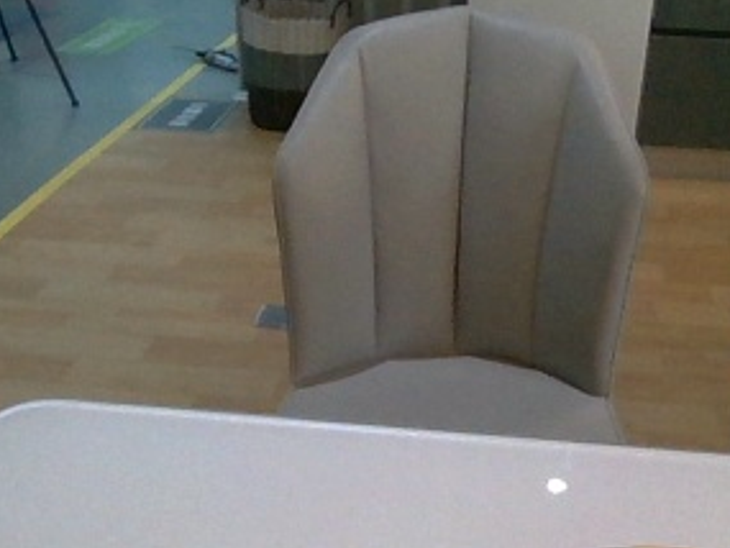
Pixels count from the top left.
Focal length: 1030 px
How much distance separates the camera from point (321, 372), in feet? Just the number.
4.7
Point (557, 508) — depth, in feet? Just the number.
2.3
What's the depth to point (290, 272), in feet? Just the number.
4.5
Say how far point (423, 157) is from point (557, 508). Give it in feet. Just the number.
2.5
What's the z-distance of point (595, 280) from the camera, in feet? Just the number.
4.3
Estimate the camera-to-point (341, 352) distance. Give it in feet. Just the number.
4.7
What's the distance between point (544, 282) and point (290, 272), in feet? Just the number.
1.1
